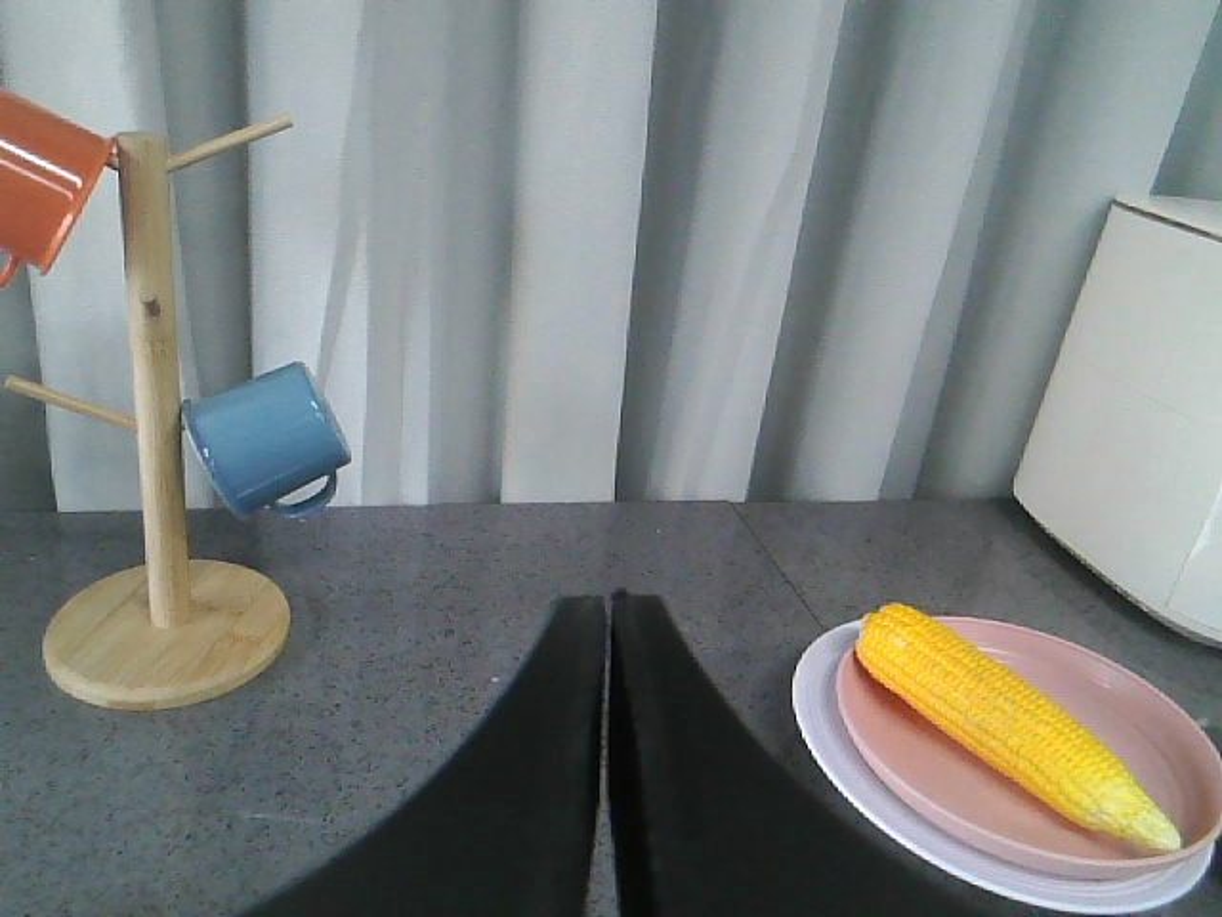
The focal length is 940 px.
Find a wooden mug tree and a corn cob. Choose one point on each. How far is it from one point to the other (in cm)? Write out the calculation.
Wooden mug tree: pixel (172, 631), depth ≈ 54.8 cm
Corn cob: pixel (951, 682), depth ≈ 51.9 cm
Difference in the image plane ≈ 44.1 cm
Depth difference = 54.8 − 51.9 = 2.9 cm
Total distance = √(difference in the image plane² + depth difference²) = √(44.1² + 2.9²) = 44.2 cm
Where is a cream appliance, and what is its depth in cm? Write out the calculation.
Location: (1117, 476)
Edges: (1117, 199), (1117, 589)
Size in pixels = 589 − 199 = 390 px
True size ≈ 31.0 cm
Distance from the camera = focal length × true size ÷ size in pixels = 940 × 31.0 ÷ 390 = 74.7 cm
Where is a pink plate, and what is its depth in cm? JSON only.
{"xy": [923, 765], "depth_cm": 51.2}
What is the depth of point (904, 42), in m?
0.688
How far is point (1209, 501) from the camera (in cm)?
66.6
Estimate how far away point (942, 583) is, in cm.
73.8
